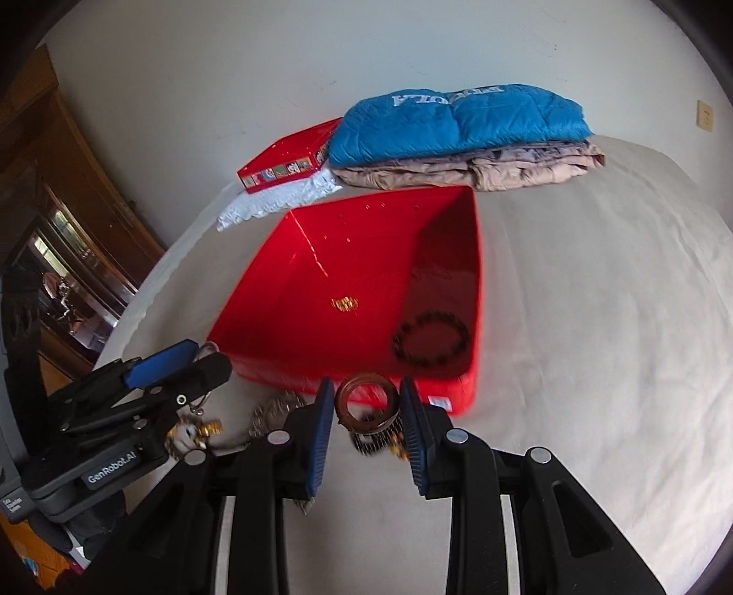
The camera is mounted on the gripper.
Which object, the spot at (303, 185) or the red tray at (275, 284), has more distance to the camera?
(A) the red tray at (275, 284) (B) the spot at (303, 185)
B
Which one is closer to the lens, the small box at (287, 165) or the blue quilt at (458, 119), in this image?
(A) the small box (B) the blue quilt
B
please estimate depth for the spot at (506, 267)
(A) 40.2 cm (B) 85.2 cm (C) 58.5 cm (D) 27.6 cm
D
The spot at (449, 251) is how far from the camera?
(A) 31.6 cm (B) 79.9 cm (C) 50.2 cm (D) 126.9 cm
A
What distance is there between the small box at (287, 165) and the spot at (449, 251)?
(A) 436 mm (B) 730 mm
A
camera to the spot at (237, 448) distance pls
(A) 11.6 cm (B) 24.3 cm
B
